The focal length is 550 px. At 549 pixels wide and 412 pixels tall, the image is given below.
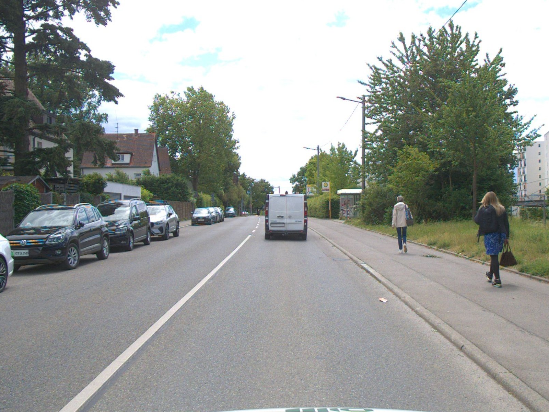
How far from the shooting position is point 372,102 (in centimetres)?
3926

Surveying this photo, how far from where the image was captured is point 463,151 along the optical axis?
89.1 ft

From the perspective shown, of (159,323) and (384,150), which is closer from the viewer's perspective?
(159,323)

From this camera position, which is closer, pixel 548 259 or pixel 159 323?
pixel 159 323

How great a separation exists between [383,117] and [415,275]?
100 ft

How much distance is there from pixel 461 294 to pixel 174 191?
58.8m

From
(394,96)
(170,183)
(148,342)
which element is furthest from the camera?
(170,183)

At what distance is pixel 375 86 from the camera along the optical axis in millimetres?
39573

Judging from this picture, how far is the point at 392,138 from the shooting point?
3425cm

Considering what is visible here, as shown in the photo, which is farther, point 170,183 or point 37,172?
point 170,183

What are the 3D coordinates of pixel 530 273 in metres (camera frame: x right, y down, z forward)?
(5.27, 1.33, 11.16)

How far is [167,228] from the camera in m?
26.3

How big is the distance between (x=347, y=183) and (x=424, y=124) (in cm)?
2935

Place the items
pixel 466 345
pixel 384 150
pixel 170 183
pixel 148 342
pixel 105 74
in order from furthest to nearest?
pixel 170 183
pixel 384 150
pixel 105 74
pixel 148 342
pixel 466 345

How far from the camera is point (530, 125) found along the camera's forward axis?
2580cm

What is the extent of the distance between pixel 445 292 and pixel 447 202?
24.4 meters

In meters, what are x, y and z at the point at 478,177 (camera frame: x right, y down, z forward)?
(12.26, -1.62, 32.75)

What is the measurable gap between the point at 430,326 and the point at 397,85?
33.3 m

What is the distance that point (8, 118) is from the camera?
86.2ft

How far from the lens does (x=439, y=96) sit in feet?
112

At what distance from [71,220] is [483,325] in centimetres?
1409

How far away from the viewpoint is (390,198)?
1392 inches

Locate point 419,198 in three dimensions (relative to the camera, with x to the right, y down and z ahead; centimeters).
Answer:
(891, -41, 3362)
